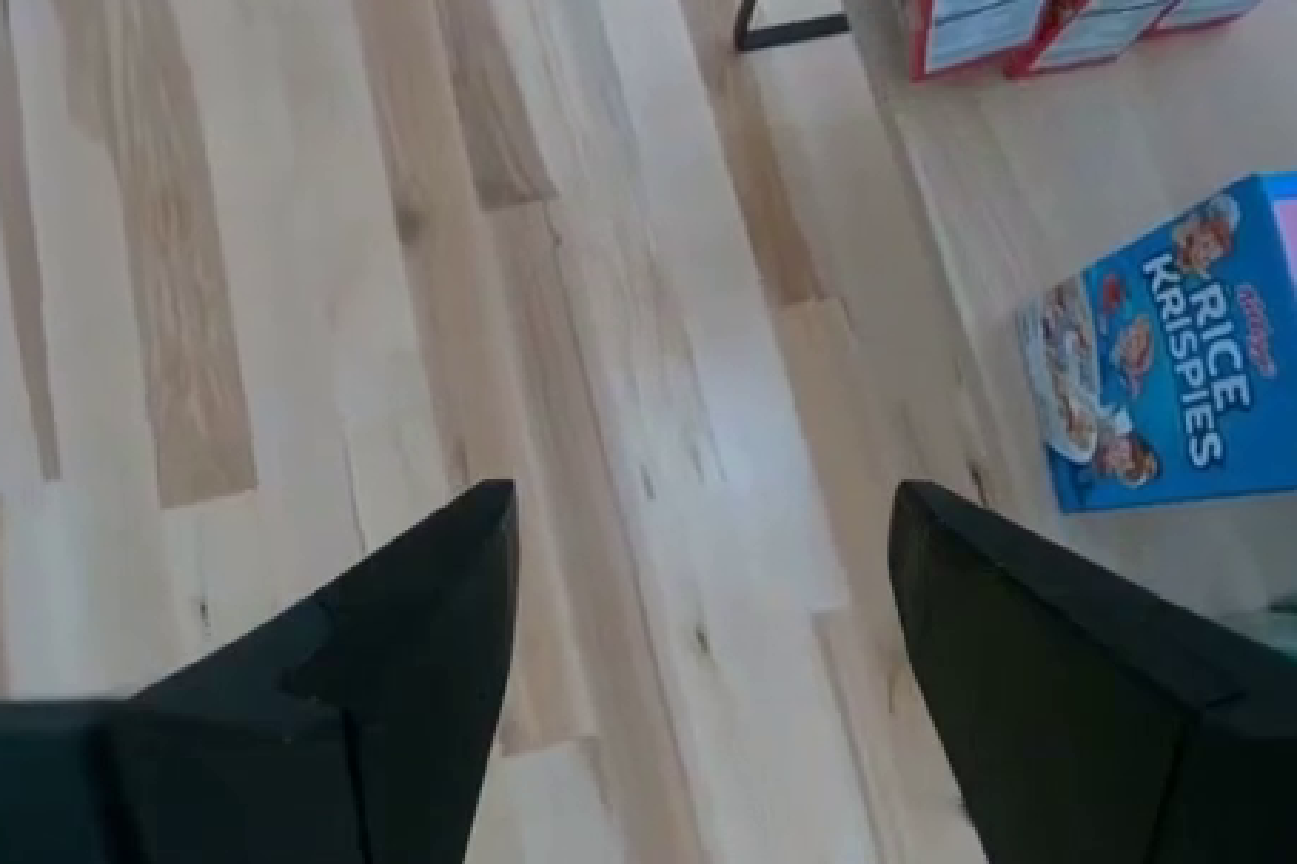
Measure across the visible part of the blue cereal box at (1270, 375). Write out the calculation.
Actual span ≈ 7.1 cm
Endpoints: (1243, 182), (1287, 490)
Span in pixels = √((1287 - 1243)² + (490 - 182)²) = 311 px
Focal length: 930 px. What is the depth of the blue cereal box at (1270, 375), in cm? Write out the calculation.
Distance = focal length × actual span / span in pixels = 930 × 7.1 / 311 = 21.2 cm
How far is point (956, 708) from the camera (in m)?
0.09
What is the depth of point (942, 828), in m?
0.42
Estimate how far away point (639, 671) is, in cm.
43.2
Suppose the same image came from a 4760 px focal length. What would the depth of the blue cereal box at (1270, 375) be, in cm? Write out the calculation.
Distance = focal length × actual span / span in pixels = 4760 × 7.1 / 311 = 108.7 cm
